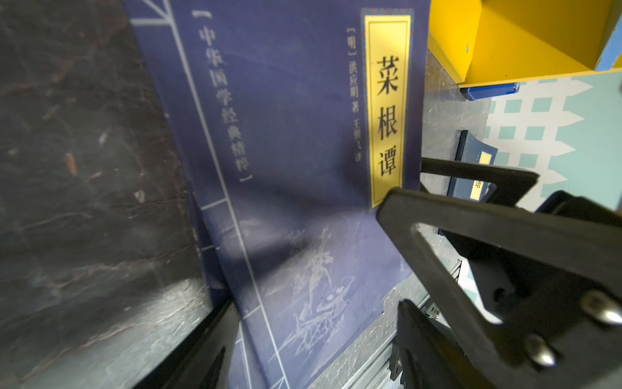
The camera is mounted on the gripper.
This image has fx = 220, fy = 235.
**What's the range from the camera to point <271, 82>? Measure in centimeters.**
8.1 centimetres

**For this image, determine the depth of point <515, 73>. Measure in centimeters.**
28.6 centimetres

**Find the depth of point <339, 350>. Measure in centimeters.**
16.2 centimetres

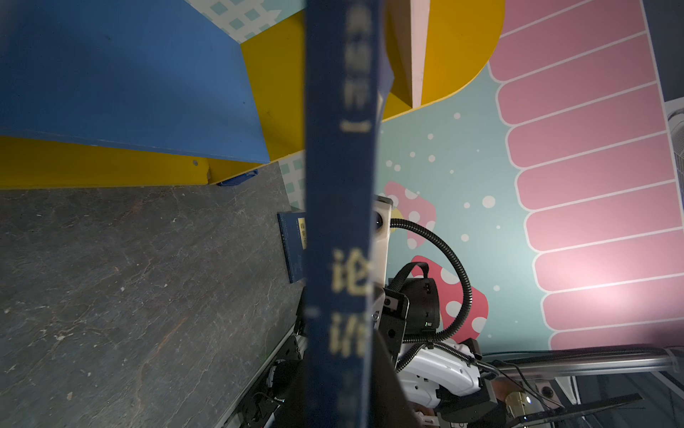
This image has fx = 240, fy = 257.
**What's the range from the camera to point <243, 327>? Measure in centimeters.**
46.1 centimetres

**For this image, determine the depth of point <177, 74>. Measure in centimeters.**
27.9 centimetres

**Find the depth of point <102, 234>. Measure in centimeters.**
29.2 centimetres

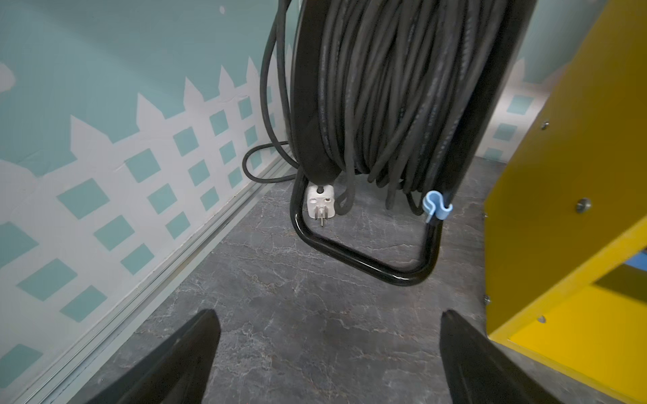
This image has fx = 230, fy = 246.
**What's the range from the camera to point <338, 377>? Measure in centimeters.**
19.6 centimetres

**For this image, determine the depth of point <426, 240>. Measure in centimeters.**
29.2 centimetres

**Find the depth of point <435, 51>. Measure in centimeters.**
14.8 centimetres

